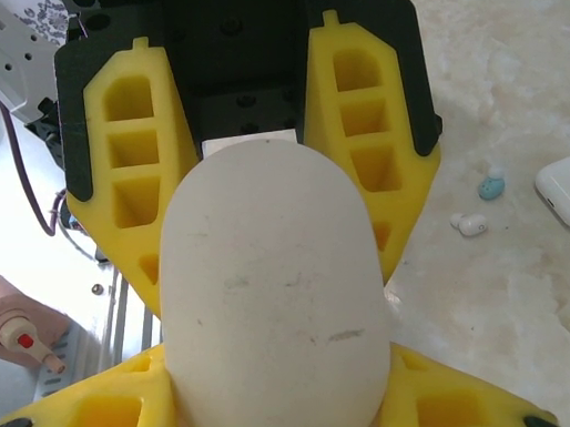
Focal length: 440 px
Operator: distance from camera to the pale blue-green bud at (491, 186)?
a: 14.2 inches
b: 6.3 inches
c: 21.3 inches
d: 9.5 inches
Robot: a: 14.2 inches
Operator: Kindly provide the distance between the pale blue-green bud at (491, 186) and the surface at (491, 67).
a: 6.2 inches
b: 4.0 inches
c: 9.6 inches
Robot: a: 6.2 inches
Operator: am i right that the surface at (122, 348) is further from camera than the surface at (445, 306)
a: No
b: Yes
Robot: b: Yes
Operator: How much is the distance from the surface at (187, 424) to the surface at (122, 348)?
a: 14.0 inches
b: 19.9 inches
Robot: a: 14.0 inches
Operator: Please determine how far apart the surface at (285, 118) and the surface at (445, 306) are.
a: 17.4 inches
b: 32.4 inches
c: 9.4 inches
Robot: c: 9.4 inches
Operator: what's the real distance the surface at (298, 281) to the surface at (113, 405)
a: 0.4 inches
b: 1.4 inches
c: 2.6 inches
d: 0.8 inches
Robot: b: 1.4 inches
